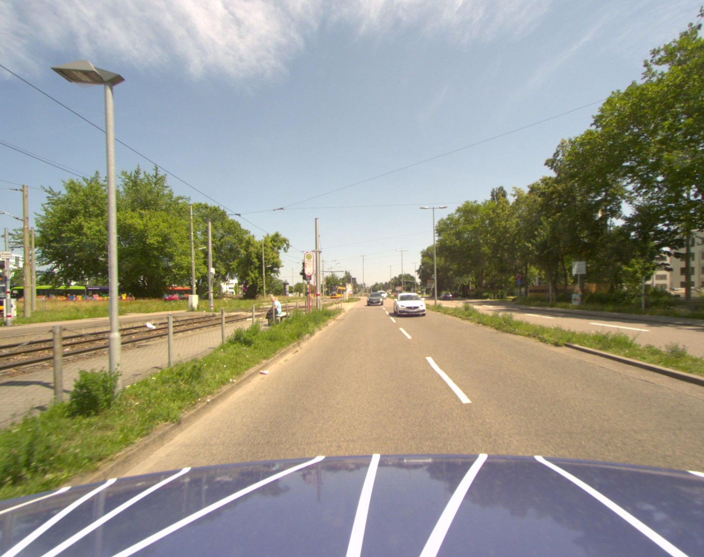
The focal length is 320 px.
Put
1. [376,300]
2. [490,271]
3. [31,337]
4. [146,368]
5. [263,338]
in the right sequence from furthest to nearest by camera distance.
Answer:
[490,271], [376,300], [31,337], [263,338], [146,368]

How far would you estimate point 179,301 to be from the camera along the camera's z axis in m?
29.6

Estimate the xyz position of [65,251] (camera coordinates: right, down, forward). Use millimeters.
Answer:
(-37972, -3345, 45860)

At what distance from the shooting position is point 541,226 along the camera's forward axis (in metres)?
31.4

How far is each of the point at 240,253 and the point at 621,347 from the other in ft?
227

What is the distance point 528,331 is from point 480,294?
50.9 metres

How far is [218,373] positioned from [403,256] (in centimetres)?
5076

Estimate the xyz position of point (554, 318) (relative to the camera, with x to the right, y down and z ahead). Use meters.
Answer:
(10.78, 2.10, 15.82)

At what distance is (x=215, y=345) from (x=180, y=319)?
12.4 m

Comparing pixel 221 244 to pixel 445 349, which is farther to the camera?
pixel 221 244

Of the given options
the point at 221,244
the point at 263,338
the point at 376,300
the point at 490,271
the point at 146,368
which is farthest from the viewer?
the point at 490,271

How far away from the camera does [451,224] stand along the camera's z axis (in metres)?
65.1

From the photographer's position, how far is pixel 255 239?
5779 cm

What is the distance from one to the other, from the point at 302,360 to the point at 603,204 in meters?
31.4

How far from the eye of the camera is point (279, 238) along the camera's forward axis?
64.4 metres

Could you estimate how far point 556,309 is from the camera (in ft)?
71.8

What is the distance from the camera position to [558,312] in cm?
2066

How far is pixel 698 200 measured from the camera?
16.1 m

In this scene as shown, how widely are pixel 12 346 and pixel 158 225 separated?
40285 mm

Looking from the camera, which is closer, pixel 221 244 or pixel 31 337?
pixel 31 337

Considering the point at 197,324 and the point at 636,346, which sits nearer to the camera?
the point at 636,346

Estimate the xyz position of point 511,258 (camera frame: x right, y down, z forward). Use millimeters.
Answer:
(21845, -2739, 41682)

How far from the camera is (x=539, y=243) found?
1157 inches
